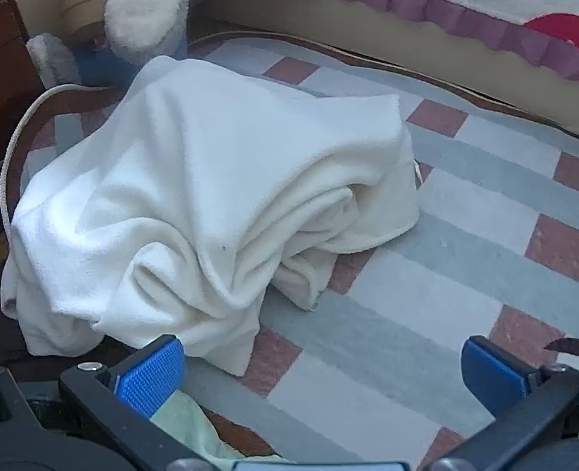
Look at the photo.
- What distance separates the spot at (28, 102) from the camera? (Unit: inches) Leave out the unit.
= 21.1
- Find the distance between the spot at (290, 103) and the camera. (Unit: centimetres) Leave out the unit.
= 41.9
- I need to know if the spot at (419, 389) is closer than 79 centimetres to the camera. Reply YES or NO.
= YES
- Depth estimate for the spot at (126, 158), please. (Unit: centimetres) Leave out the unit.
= 40.5
